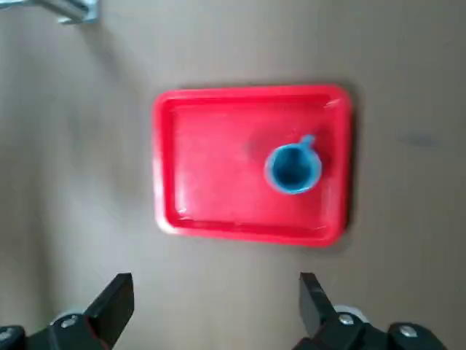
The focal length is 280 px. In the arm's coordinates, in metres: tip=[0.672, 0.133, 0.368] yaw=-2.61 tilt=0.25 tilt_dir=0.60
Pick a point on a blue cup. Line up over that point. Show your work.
Blue cup: at (293, 165)
Spot straight below the gripper: (275, 187)
Offset right in the picture ≈ 0.024 m
Offset up in the picture ≈ 0.027 m
Picture right, in the arm's axes = (cos(yaw), sin(yaw)) = (cos(-2.61), sin(-2.61)) = (-0.862, -0.507)
Picture up, in the arm's axes = (-sin(yaw), cos(yaw)) = (0.507, -0.862)
Move = offset right × picture right + offset up × picture up = 0.024 × (-0.862, -0.507) + 0.027 × (0.507, -0.862) = (-0.007, -0.035) m
New position = tip + move = (0.672, 0.133) + (-0.007, -0.035) = (0.665, 0.098) m
Distance to move = √((-0.007)² + (-0.035)²) = 0.036 m
Already lined up (within 0.02 m)? 0.036 ≥ 0.02, so no
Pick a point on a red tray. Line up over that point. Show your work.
Red tray: at (215, 135)
Spot straight below the gripper: (275, 187)
Offset right in the picture ≈ -0.116 m
Offset up in the picture ≈ 0.081 m
Picture right, in the arm's axes = (cos(yaw), sin(yaw)) = (cos(-2.61), sin(-2.61)) = (-0.862, -0.507)
Picture up, in the arm's axes = (-sin(yaw), cos(yaw)) = (0.507, -0.862)
Move = offset right × picture right + offset up × picture up = -0.116 × (-0.862, -0.507) + 0.081 × (0.507, -0.862) = (0.141, -0.011) m
New position = tip + move = (0.672, 0.133) + (0.141, -0.011) = (0.813, 0.122) m
Distance to move = √(0.141² + (-0.011)²) = 0.141 m
Already lined up (within 0.02 m)? 0.141 ≥ 0.02, so no
